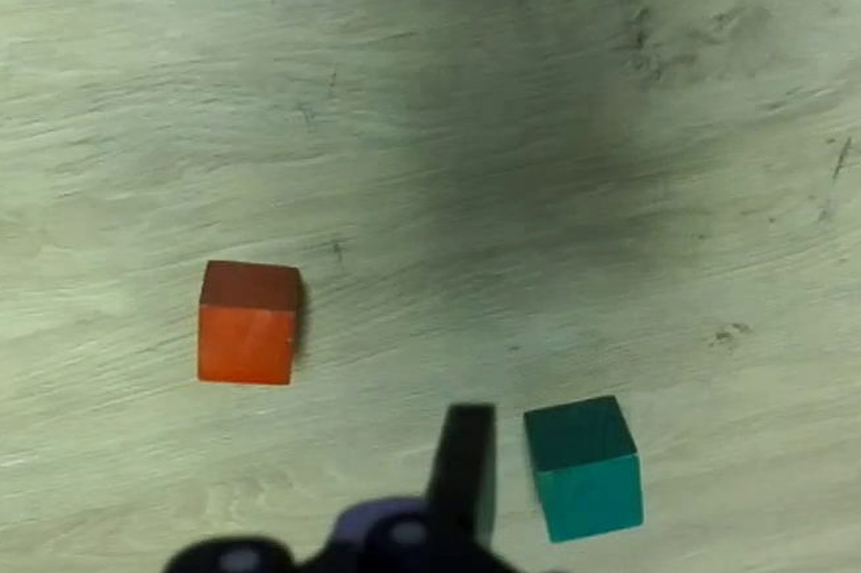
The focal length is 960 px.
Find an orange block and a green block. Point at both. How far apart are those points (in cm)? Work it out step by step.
Orange block: pixel (251, 291), depth: about 41.4 cm
Green block: pixel (582, 454), depth: about 47.0 cm
Difference in the image plane: about 16.3 cm
Depth difference = 47.0 - 41.4 = 5.6 cm
Distance = sqrt(difference in the image plane^2 + depth difference^2) = sqrt(16.3^2 + 5.6^2) = 17.2 cm
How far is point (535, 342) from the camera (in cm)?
47.3
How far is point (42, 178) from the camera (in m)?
0.381
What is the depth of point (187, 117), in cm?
38.2
